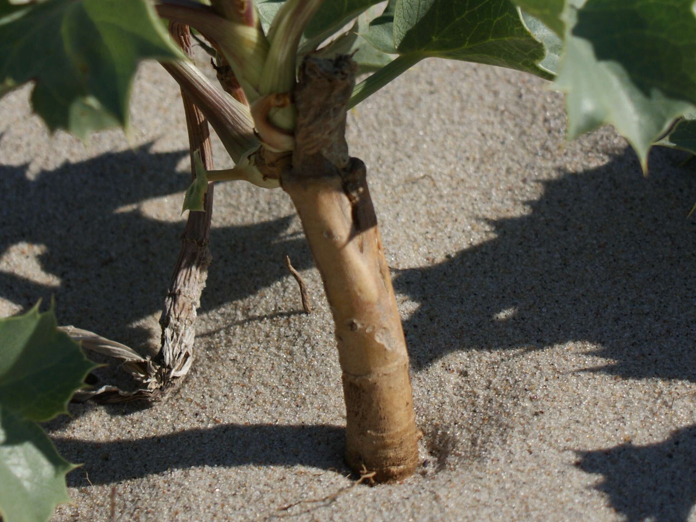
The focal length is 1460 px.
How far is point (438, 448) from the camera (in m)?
0.310
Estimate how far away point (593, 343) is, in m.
0.324
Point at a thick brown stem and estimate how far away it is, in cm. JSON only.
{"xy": [354, 273], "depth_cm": 28.7}
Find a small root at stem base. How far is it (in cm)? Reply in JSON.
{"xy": [321, 499], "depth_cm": 29.7}
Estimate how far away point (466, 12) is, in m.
0.304
